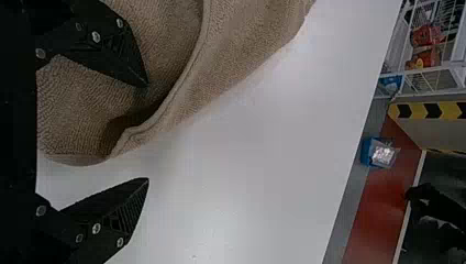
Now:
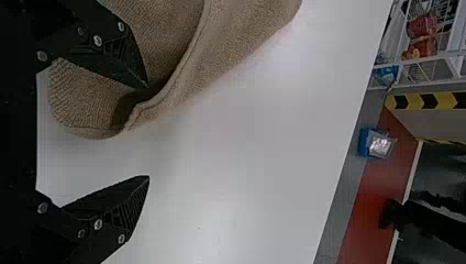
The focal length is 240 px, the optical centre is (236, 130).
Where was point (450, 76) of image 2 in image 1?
[454, 86]
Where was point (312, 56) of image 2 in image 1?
[315, 73]
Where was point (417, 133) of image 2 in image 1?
[420, 142]
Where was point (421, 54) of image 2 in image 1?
[425, 64]
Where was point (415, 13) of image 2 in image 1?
[419, 23]
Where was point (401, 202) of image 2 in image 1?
[404, 212]
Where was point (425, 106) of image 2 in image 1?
[429, 115]
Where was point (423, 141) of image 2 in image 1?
[427, 150]
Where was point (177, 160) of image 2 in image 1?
[172, 184]
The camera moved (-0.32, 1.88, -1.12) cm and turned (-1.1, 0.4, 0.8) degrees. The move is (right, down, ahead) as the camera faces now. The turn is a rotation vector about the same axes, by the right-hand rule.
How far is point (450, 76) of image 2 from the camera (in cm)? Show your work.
In image 1: (454, 86)
Lens distortion: small
Without the rotation = (454, 86) rotated by (1.1, -0.4, -0.8) degrees = (451, 78)
Disparity in y = 78 − 76 = 2 px, too small to triangulate
Estimated depth ≈ 165.0 cm
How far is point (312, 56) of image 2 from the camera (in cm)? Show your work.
In image 1: (315, 73)
Lens distortion: small
Without the rotation = (315, 73) rotated by (1.1, -0.4, -0.8) degrees = (313, 67)
Disparity in y = 67 − 56 = 11 px
Pixels from centre = 67 − 130 = -63 px
Depth = (focal length × move down − pixels from centre × move ahead) / disparity = (240 × 1.88 − (-63) × (-1.12)) / 11 = (451.2 − 70.56) / 11 = 380.64 / 11 = 34.6 cm
